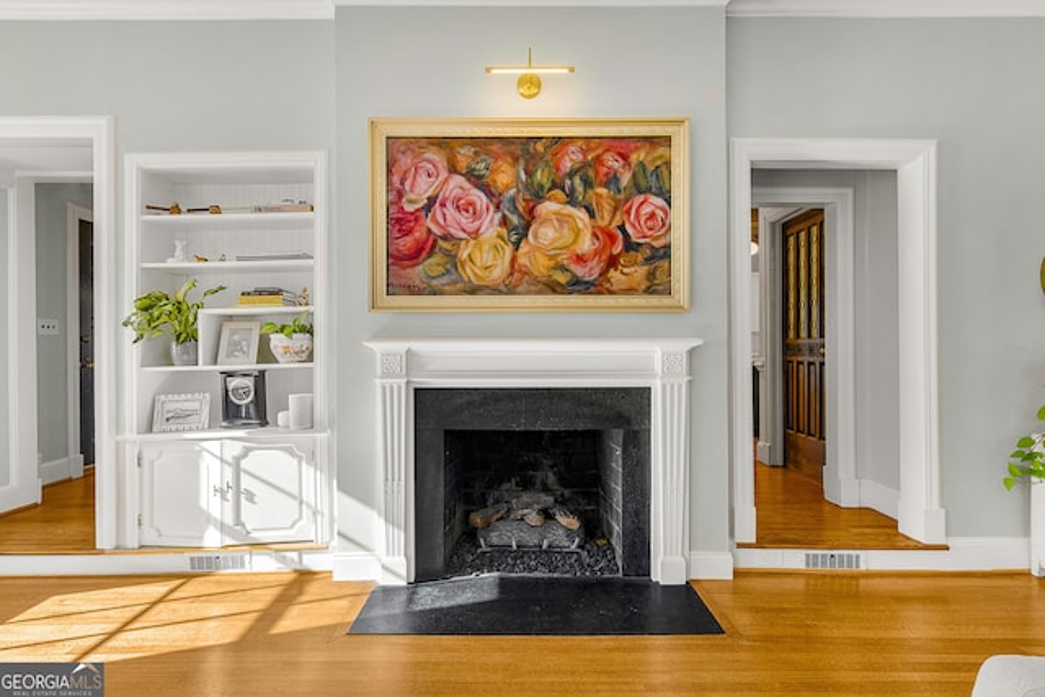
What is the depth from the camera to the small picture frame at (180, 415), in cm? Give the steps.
Edge pixels: (152, 413), (210, 411)
True size across the line of sight ≈ 31.6 cm
Size in the image = sqrt((210 - 152)^2 + (413 - 411)^2) = 58 px
Focal length ≈ 730 px
Depth = focal length * true size / size in the image = 730 * 31.6 / 58 = 397.7 cm
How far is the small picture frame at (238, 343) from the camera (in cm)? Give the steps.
Edge pixels: (238, 321), (238, 366)
True size across the line of sight ≈ 25.2 cm
Size in the image = 366 - 321 = 45 px
Depth = focal length * true size / size in the image = 730 * 25.2 / 45 = 408.8 cm
